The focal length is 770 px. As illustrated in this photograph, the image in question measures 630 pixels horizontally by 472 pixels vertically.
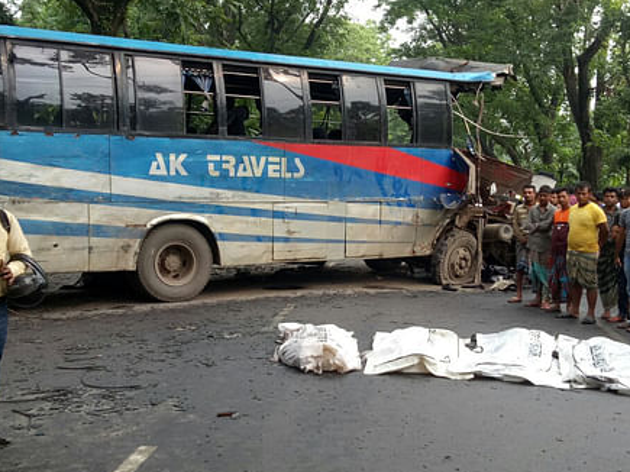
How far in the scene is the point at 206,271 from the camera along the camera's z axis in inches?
422

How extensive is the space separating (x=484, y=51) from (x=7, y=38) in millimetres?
13796

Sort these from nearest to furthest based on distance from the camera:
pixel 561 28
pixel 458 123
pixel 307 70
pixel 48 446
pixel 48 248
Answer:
pixel 48 446, pixel 48 248, pixel 307 70, pixel 561 28, pixel 458 123

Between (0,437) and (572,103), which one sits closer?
(0,437)

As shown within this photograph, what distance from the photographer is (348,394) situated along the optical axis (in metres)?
6.07

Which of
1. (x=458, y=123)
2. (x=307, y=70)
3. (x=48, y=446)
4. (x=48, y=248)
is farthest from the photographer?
(x=458, y=123)

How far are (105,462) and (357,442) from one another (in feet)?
4.99

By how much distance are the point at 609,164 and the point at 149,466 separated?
1901cm

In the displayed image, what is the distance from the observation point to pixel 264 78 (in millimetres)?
11086

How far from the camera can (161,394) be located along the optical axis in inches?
239

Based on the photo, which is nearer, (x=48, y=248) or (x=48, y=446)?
(x=48, y=446)

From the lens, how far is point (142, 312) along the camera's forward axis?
974 centimetres

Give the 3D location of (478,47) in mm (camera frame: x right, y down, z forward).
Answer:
(4349, -5019, 20168)

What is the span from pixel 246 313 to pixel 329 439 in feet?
15.7

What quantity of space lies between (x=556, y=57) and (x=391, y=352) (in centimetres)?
1394

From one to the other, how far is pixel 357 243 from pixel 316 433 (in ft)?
23.5

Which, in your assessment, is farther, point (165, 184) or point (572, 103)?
point (572, 103)

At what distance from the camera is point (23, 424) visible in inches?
209

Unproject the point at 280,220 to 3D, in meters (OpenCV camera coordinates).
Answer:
(-0.50, -0.22, 11.20)

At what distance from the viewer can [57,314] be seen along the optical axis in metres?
9.58

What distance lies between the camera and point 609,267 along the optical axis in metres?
9.90

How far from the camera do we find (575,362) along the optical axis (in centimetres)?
668

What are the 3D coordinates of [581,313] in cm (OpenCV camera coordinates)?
(372, 108, 1062)
